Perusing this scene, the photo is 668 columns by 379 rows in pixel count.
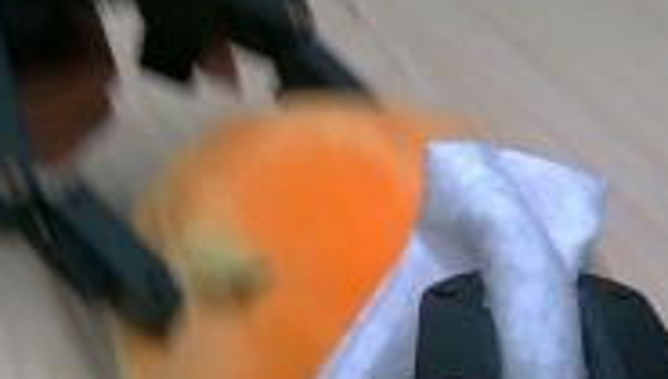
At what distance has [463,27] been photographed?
422 millimetres

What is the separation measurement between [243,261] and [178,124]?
8.57 inches

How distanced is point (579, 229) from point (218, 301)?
73mm

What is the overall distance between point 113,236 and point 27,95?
0.271 ft

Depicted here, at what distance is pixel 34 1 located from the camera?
203 millimetres

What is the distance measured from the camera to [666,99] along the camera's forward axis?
0.368m

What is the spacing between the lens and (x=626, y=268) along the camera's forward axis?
0.279 m

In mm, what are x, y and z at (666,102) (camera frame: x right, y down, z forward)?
(159, -42, 365)

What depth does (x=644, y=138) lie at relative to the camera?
0.342m

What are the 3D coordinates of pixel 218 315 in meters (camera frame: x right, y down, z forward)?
(-0.021, 0.024, 0.150)

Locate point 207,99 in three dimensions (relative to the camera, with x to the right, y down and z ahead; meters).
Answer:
(-0.055, -0.039, 0.371)

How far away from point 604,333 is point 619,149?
276 millimetres

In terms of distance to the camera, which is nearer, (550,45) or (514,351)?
(514,351)

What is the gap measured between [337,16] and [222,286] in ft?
0.988

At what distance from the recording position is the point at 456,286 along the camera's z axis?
0.309 feet

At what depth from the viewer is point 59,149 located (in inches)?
10.19

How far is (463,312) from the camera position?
0.287ft

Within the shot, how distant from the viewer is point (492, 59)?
15.59 inches

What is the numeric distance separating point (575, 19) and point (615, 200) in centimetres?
15.6
